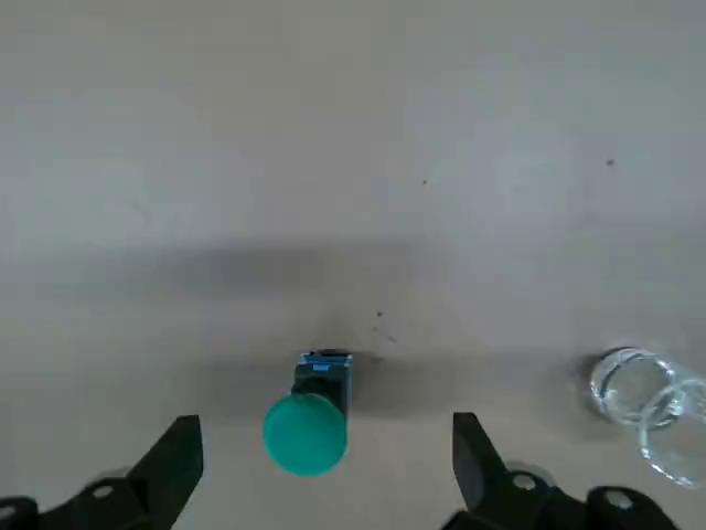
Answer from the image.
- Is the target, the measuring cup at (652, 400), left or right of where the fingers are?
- right
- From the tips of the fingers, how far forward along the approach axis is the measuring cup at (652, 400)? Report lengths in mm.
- approx. 89 millimetres
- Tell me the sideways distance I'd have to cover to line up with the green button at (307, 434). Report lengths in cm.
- 1.2 centimetres to the left
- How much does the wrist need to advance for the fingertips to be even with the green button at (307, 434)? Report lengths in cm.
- approx. 2.8 centimetres
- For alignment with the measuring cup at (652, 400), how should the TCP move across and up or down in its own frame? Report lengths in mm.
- 182 millimetres to the right, 33 millimetres down
